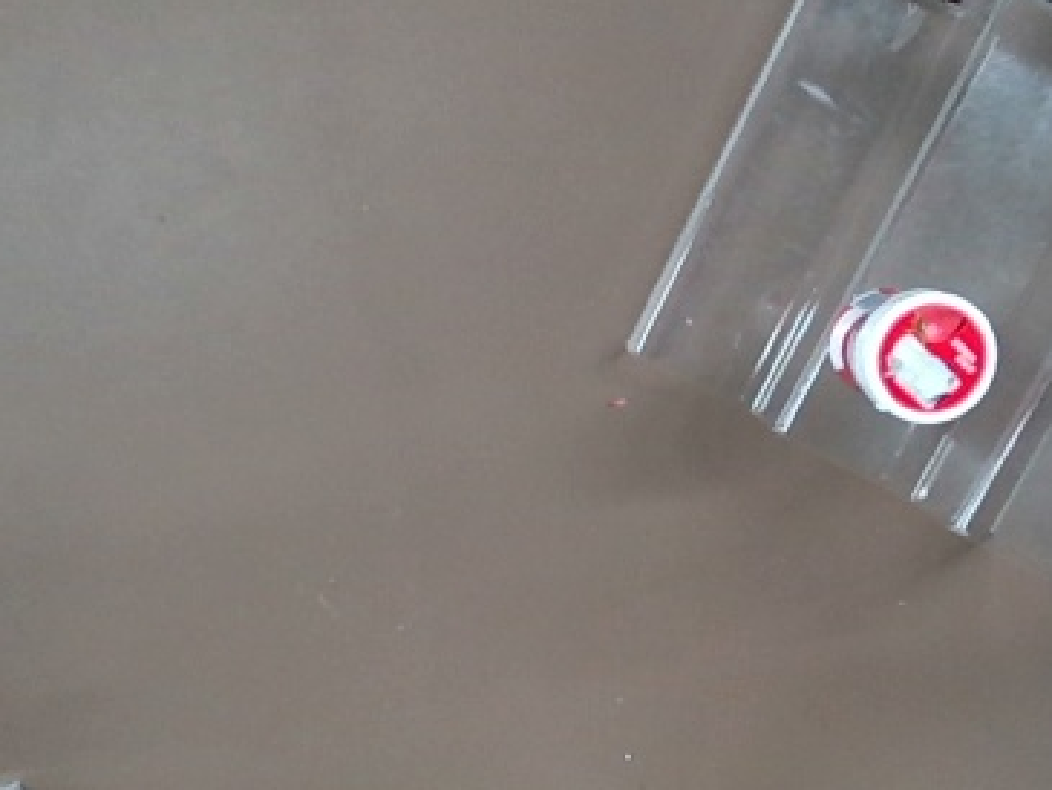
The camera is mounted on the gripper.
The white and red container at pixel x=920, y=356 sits 0.422 m from the camera.
